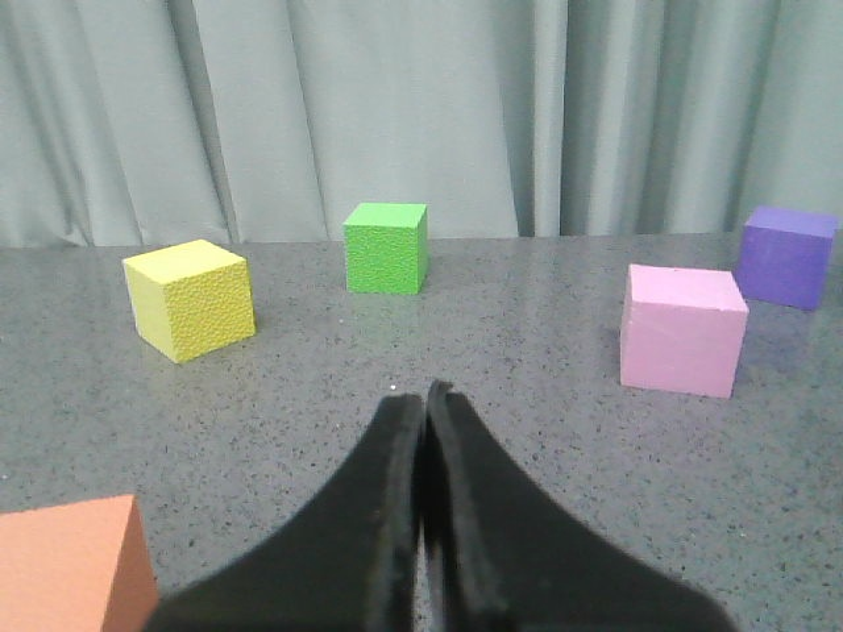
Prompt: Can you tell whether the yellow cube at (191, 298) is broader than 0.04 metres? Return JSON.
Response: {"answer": true}

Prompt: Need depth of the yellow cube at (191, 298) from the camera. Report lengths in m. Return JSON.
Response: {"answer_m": 0.428}

